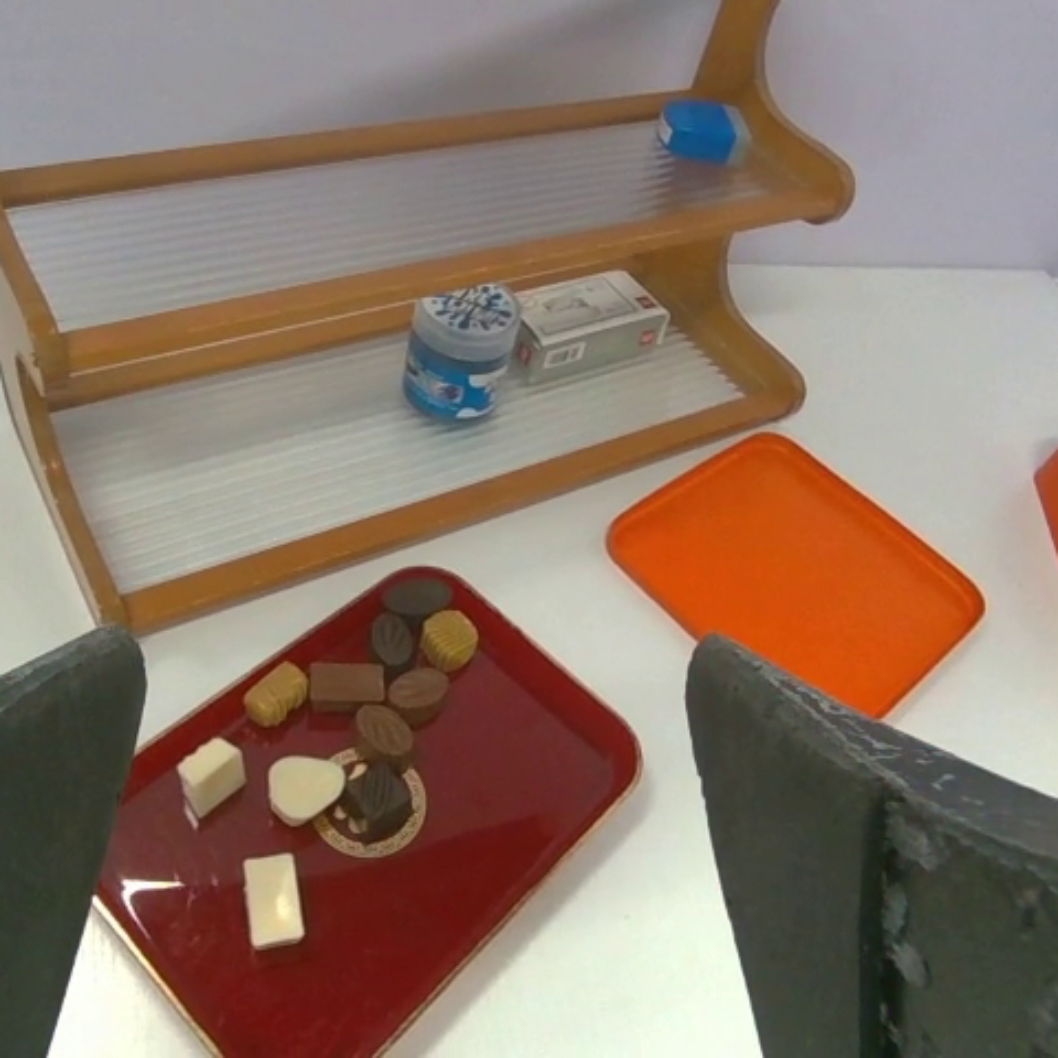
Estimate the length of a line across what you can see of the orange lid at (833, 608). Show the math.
Actual size ≈ 18.8 cm
Opposite edges: (672, 483), (923, 678)
Size in the image = √((923 − 672)² + (678 − 483)²) = 318 px
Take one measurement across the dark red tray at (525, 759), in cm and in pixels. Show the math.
Actual size ≈ 24.0 cm
Opposite edges: (170, 998), (517, 631)
Size in the image = √((517 − 170)² + (998 − 631)²) = 505 px
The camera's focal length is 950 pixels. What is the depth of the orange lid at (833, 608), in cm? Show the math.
Distance from the camera = focal length × actual size ÷ size in the image = 950 × 18.8 ÷ 318 = 56.2 cm
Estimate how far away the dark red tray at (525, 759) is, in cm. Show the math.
Distance from the camera = focal length × actual size ÷ size in the image = 950 × 24.0 ÷ 505 = 45.1 cm
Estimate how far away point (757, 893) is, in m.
0.115
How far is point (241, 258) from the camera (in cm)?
46.0
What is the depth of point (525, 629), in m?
0.533
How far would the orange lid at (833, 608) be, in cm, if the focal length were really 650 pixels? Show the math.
Distance from the camera = focal length × actual size ÷ size in the image = 650 × 18.8 ÷ 318 = 38.4 cm
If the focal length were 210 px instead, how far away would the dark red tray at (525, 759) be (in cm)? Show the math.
Distance from the camera = focal length × actual size ÷ size in the image = 210 × 24.0 ÷ 505 = 10.0 cm
